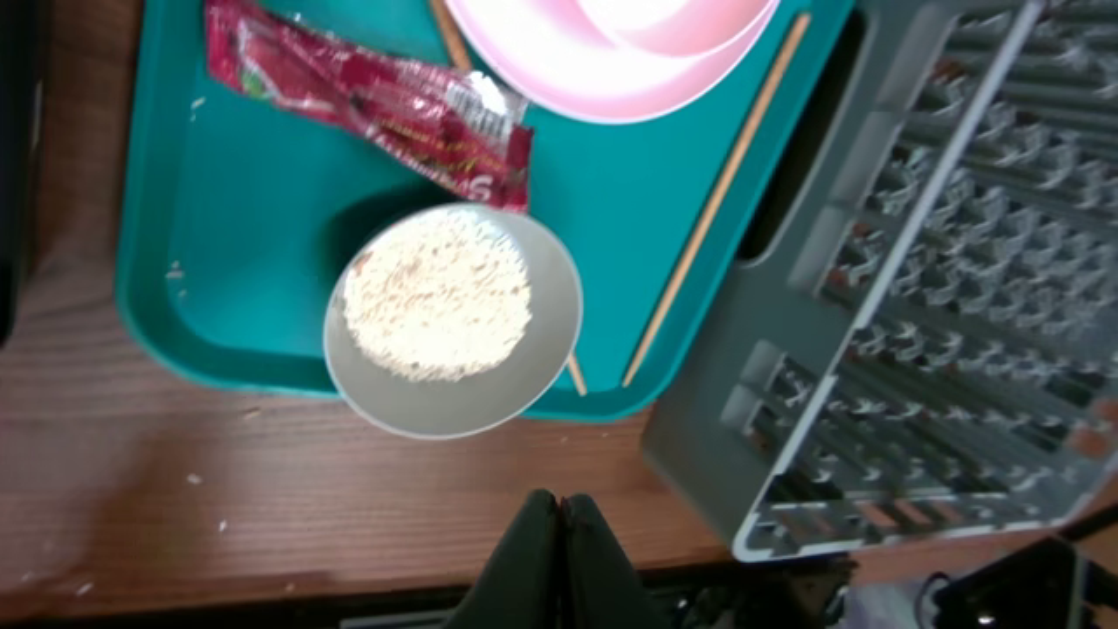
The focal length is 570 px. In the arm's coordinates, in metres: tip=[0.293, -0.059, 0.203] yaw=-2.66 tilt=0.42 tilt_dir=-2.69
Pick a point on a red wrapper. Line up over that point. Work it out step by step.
Red wrapper: pixel (432, 112)
Where the gripper would land: (379, 202)
Gap right in the picture ≈ 0.025 m
Gap up in the picture ≈ 0.041 m
Picture right, in the arm's axes = (cos(yaw), sin(yaw)) = (cos(-2.66), sin(-2.66)) = (-0.886, -0.463)
Picture up, in the arm's axes = (-sin(yaw), cos(yaw)) = (0.463, -0.886)
Move = gap right · picture right + gap up · picture up = 0.025 · (-0.886, -0.463) + 0.041 · (0.463, -0.886) = (-0.003, -0.048) m
New position = tip + move = (0.293, -0.059) + (-0.003, -0.048) = (0.290, -0.107) m
Distance to move = √((-0.003)² + (-0.048)²) = 0.048 m
Already lined up (within 0.02 m)? 0.048 ≥ 0.02, so no
